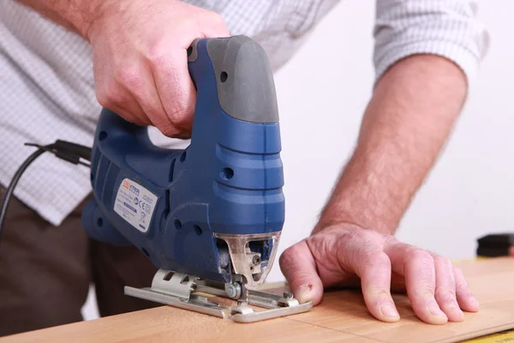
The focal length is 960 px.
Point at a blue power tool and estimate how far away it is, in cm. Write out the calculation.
Position in the image: (200, 188)
Edge pixels: (190, 309), (216, 39)
Apparent size = √((216 − 190)² + (309 − 39)²) = 271 px
True size ≈ 20.0 cm
Distance from the camera = focal length × true size / apparent size = 960 × 20.0 / 271 = 70.8 cm
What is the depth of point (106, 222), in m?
0.830
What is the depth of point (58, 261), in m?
1.013
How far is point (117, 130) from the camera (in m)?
0.817
